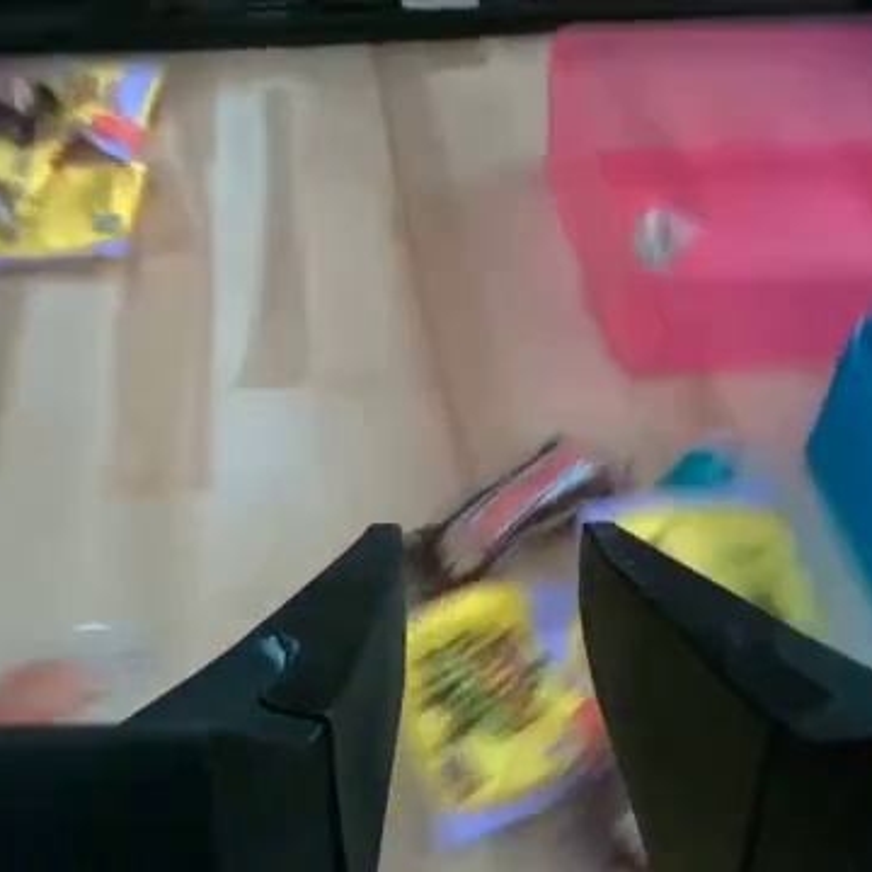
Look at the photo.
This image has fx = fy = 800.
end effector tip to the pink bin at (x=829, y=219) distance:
40.0 centimeters.
